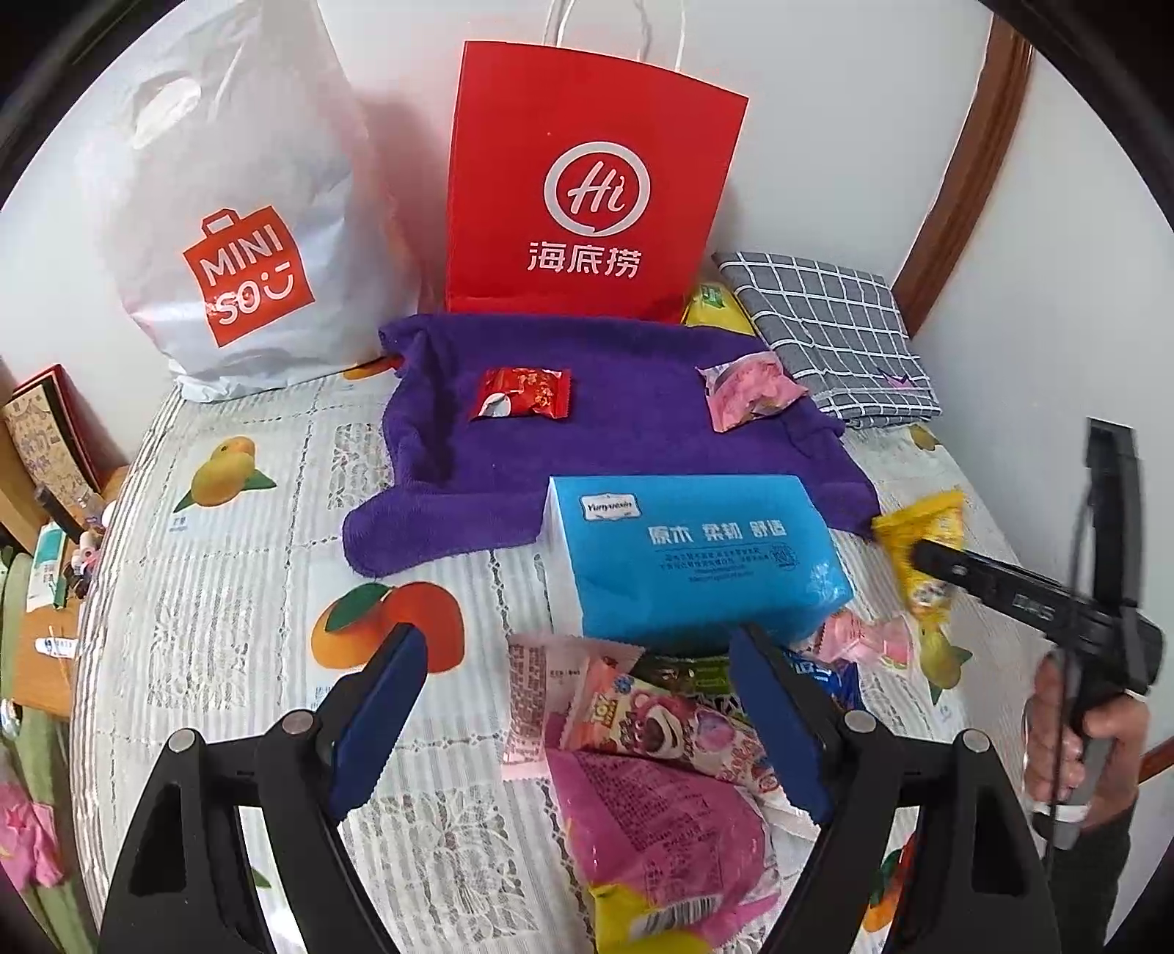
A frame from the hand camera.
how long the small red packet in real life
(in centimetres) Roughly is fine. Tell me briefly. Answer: Roughly 7 cm.
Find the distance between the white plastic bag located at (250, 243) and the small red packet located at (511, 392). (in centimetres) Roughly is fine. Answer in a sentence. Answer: It comes to 22 cm.
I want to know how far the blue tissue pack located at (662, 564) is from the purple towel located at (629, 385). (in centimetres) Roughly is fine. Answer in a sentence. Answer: They're about 22 cm apart.
